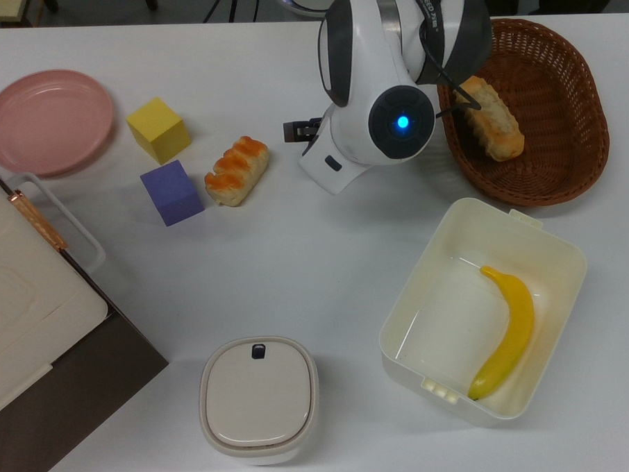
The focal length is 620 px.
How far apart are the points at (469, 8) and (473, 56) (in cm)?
4.7
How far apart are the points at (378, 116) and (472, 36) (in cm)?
14.1
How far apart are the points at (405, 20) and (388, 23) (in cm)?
1.9
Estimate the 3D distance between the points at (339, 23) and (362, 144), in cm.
12.1
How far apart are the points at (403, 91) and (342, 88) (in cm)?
7.2
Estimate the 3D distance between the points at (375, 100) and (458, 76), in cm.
12.4
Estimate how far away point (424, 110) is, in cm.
60.6
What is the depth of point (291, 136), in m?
0.838
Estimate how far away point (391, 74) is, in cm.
59.9
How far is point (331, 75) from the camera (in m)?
0.633
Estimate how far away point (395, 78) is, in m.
0.597
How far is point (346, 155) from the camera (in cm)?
72.4
